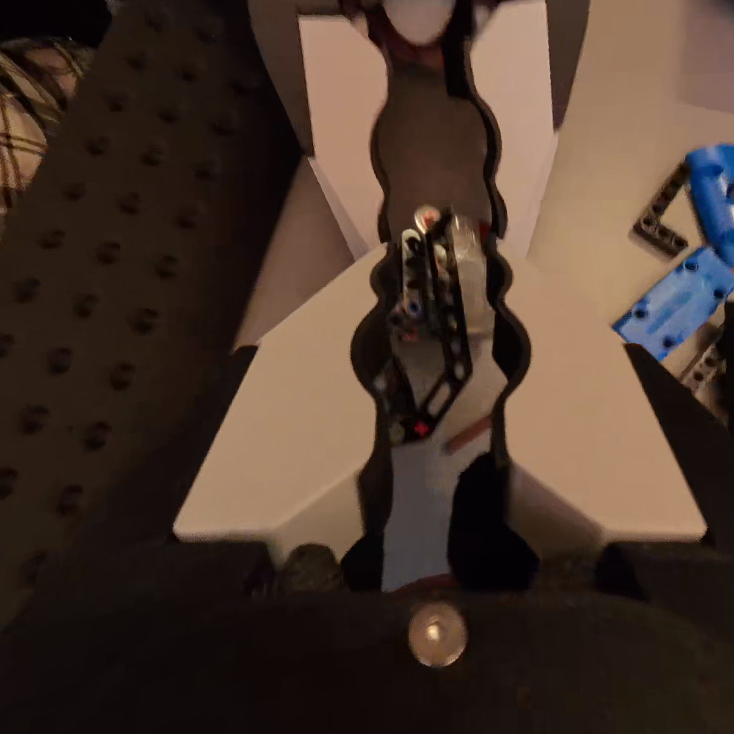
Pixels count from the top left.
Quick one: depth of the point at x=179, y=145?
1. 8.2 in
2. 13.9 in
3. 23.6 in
1. 8.2 in

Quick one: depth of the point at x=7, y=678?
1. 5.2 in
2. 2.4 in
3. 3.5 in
2. 2.4 in

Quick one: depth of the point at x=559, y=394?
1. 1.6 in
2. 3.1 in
2. 3.1 in

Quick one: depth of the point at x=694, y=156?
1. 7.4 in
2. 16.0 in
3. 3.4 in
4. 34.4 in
1. 7.4 in

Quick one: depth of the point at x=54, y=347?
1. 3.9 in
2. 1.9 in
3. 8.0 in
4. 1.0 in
3. 8.0 in

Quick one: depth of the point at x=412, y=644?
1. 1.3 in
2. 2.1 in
2. 2.1 in

